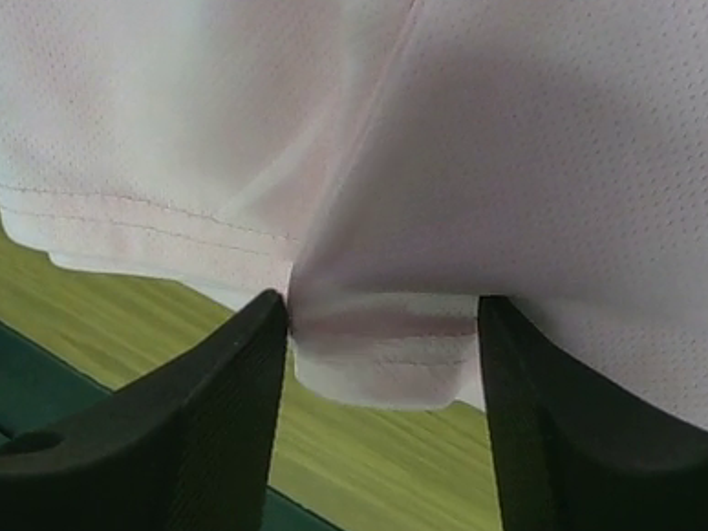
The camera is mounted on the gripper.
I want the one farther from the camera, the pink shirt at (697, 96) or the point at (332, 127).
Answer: The point at (332, 127)
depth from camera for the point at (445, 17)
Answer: 10.2 cm
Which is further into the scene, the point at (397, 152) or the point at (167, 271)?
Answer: The point at (167, 271)
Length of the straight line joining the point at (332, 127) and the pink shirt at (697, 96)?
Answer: 6.1 cm
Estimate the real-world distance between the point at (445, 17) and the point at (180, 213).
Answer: 7.7 cm
